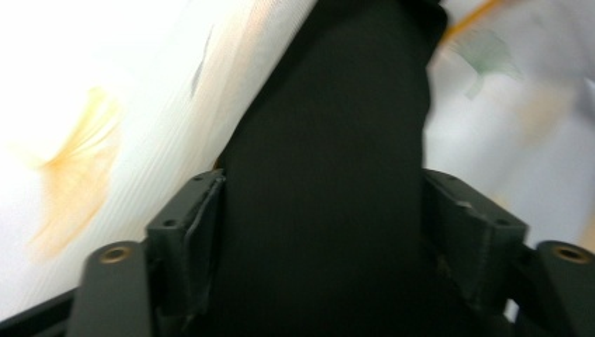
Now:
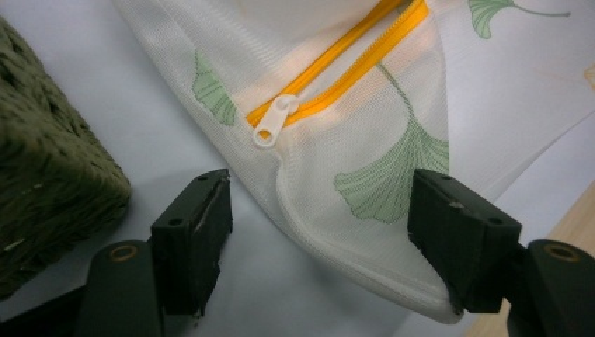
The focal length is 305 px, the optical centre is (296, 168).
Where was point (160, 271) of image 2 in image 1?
on the gripper
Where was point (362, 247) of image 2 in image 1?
out of view
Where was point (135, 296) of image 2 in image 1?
on the gripper
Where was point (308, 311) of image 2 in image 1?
out of view
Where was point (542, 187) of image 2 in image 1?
out of view
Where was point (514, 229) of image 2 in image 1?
on the gripper
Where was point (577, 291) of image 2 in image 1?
on the gripper
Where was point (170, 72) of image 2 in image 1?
out of view
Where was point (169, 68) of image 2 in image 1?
out of view
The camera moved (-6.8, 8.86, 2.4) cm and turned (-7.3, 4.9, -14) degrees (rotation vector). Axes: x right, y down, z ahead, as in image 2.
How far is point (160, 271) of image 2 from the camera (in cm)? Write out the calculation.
Match in image 1: it moves with the camera, so can't triangulate
Estimated depth ≈ 6.5 cm
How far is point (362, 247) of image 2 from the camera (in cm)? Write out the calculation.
Match in image 1: out of view, so can't triangulate
Estimated depth ≈ 9.4 cm
